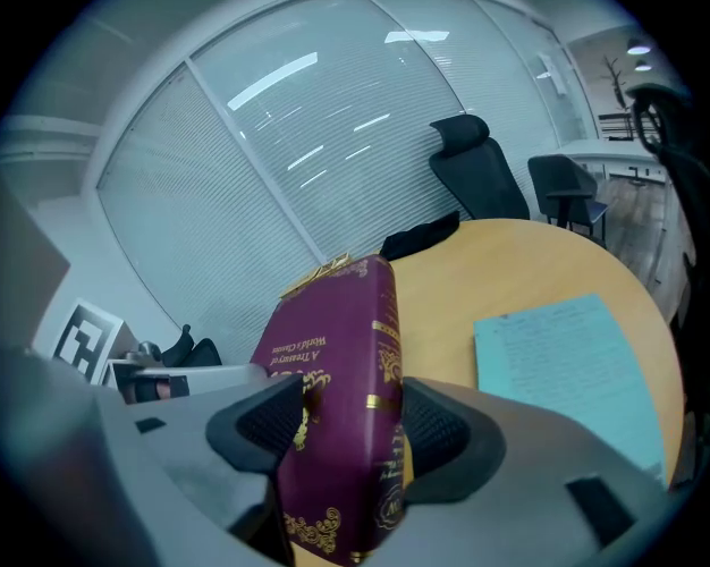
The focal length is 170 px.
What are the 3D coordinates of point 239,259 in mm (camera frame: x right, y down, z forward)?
(-562, -122, 745)

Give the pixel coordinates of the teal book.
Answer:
(565, 370)

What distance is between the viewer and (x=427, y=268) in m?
0.418

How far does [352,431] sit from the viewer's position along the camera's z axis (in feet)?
0.231

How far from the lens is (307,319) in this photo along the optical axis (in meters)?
0.137

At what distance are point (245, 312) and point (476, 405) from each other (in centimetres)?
103.4

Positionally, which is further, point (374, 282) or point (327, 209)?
point (327, 209)

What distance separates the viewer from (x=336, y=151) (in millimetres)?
644

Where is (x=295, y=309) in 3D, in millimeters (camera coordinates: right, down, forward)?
(-55, 24, 153)

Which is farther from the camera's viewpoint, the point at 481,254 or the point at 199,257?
the point at 199,257

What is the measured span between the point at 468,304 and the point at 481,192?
2.160ft

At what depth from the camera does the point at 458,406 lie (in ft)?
0.165

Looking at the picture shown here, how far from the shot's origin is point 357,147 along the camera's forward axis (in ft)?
2.120

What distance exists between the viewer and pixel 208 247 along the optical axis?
0.695 metres

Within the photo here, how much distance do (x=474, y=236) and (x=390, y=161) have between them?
528 mm

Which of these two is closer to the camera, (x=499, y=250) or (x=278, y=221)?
(x=499, y=250)

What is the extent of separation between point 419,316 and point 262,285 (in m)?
0.779

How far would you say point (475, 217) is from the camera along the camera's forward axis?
1.977 feet

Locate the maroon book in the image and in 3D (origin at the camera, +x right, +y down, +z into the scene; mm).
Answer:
[338,370], at (-10, 53, 98)
